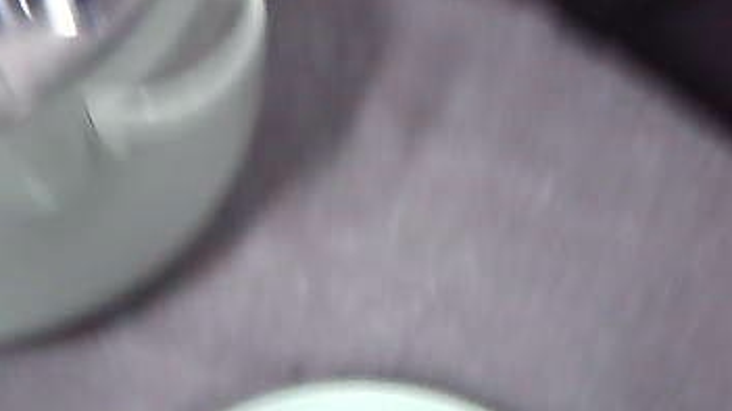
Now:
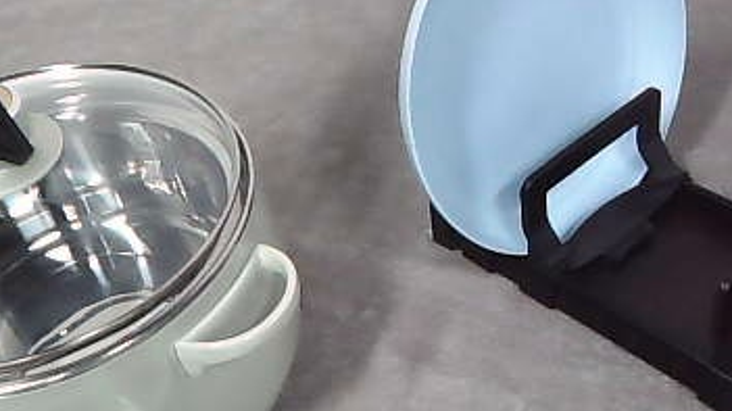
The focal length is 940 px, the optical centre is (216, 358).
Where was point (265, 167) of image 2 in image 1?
out of view
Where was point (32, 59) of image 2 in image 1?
out of view
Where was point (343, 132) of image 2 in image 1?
out of view
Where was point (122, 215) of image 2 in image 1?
out of view
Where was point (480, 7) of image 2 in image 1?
out of view
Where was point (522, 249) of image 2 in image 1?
out of view
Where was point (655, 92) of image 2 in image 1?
out of view
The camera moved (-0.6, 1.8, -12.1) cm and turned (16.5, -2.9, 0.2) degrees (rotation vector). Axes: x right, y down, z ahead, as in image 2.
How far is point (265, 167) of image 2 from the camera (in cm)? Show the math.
Same point in image 1: out of view, so can't triangulate
Depth: about 69.7 cm
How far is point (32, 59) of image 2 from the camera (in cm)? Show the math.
Same point in image 1: out of view, so can't triangulate
Depth: about 88.4 cm
